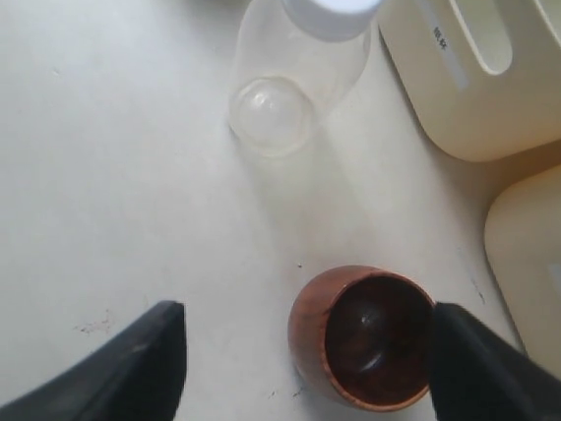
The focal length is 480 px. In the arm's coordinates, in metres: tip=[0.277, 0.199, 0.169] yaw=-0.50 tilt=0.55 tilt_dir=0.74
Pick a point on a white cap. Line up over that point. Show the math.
White cap: pixel (336, 16)
Where the gripper would land: (246, 305)
Offset right in the image ≈ 0.015 m
Offset up in the image ≈ 0.110 m
Image right, in the arm's axes = (cos(yaw), sin(yaw)) = (cos(-0.50), sin(-0.50)) = (0.878, -0.479)
Image up, in the arm's axes = (-sin(yaw), cos(yaw)) = (0.479, 0.878)
Move = offset right × image right + offset up × image up = 0.015 × (0.878, -0.479) + 0.110 × (0.479, 0.878) = (0.066, 0.089) m
New position = tip + move = (0.277, 0.199) + (0.066, 0.089) = (0.343, 0.288) m
Distance to move = √(0.066² + 0.089²) = 0.111 m
Already lined up (within 0.02 m)? 0.111 ≥ 0.02, so no
